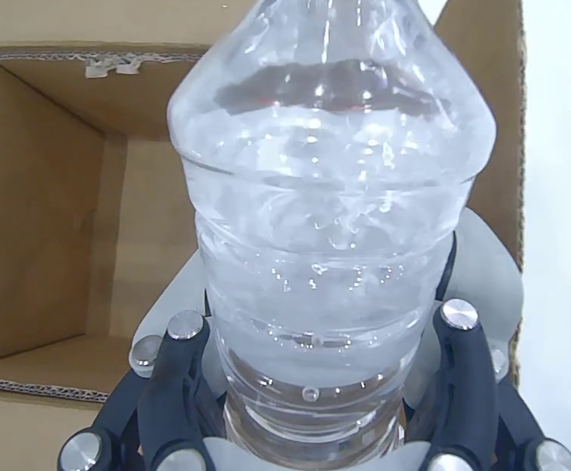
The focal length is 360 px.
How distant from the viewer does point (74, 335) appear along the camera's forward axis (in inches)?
15.19

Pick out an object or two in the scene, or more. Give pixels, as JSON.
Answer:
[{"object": "box", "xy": [499, 109]}, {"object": "water bottle", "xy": [326, 164]}]

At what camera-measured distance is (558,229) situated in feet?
1.226

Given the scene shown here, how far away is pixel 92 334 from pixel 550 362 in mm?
480

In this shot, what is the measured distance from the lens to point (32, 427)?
0.777 feet

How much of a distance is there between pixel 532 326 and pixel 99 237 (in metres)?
0.472

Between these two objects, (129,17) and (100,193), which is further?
(100,193)

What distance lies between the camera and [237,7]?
0.225 meters

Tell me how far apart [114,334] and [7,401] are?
0.165 meters

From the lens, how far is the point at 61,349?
1.108 ft

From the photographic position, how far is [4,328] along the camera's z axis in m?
0.294

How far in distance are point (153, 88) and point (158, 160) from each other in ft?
0.444

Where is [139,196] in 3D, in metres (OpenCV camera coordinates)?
(-0.160, -0.038, 0.413)

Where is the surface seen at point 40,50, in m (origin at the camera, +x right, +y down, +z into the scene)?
(-0.163, -0.120, 0.242)

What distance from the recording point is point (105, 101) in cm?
32.3

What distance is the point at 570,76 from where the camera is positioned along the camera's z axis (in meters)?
0.376

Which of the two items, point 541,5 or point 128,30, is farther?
point 541,5
